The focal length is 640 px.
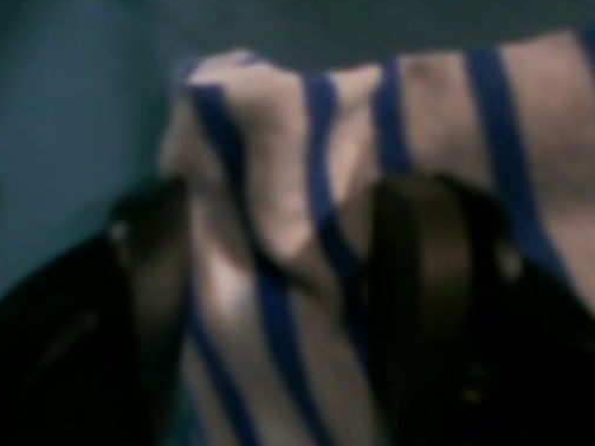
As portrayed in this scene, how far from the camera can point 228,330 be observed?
118 mm

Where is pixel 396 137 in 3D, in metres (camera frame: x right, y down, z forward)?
(0.017, -0.014, 0.112)

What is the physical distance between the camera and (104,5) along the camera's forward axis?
146 millimetres

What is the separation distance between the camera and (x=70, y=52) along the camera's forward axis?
0.487 feet

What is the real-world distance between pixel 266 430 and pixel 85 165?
0.071m

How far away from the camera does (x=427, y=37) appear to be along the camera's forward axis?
12.0 centimetres

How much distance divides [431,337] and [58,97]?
0.352ft

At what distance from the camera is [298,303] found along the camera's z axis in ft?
0.376

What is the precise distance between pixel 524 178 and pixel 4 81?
0.120 metres

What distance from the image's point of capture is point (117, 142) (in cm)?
14.2

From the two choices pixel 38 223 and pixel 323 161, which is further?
pixel 38 223

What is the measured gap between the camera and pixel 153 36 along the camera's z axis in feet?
0.463

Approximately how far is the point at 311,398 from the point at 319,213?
0.033 metres

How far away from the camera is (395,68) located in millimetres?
115

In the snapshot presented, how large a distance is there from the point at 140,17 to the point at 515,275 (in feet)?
0.333

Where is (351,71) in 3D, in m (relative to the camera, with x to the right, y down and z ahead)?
(0.010, -0.027, 0.116)

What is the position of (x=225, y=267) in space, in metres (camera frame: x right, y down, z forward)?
(-0.013, 0.009, 0.119)

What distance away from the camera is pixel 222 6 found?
0.446ft

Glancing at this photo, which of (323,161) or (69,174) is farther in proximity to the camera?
(69,174)

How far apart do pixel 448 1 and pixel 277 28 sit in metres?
0.034
